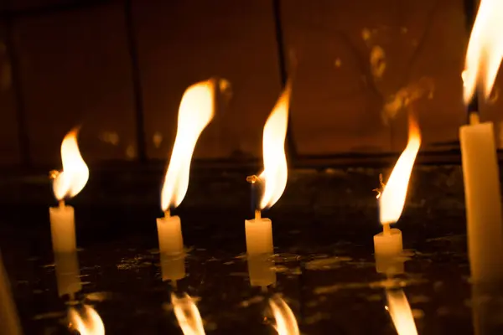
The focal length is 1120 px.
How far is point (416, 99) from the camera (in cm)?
47.4
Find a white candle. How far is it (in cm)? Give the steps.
Position in the image: (182, 160)
Edge pixels: (162, 252), (202, 81)
Apparent size = √((202 - 162)² + (252 - 81)²) = 176 px
Actual size ≈ 6.5 cm
Distance = focal length · actual size / apparent size = 1120 · 6.5 / 176 = 41.4 cm
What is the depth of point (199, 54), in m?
0.53
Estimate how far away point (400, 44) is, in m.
0.47
